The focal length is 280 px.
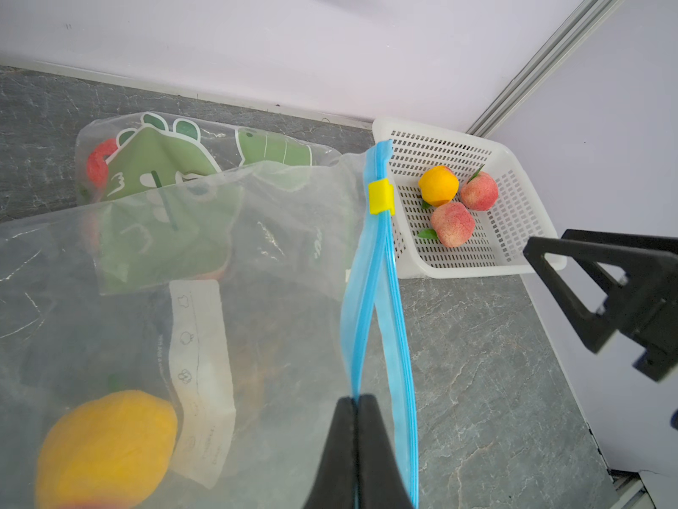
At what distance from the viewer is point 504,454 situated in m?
0.410

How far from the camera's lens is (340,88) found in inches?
21.71

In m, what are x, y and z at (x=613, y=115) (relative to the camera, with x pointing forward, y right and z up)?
(0.496, 0.500, 0.236)

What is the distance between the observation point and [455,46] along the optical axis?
52.5 centimetres

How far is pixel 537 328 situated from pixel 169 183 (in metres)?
0.654

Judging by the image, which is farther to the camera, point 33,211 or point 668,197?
point 668,197

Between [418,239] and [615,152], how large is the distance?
1.275ft

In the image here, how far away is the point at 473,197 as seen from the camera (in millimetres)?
570

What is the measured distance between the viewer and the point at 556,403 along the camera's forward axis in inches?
19.18

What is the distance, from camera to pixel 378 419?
83 millimetres

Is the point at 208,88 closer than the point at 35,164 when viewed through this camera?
No

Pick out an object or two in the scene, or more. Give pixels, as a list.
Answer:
- clear plastic zip-top bag (70, 309)
- yellow slider (380, 196)
- yellow-orange peach (108, 445)

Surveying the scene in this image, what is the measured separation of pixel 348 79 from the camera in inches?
21.21

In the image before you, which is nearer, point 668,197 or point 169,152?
point 169,152

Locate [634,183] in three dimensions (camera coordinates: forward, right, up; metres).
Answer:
(0.477, 0.518, 0.117)

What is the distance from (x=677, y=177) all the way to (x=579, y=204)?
0.439 feet

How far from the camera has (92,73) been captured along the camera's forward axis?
41.8cm

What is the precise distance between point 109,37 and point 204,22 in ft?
0.441
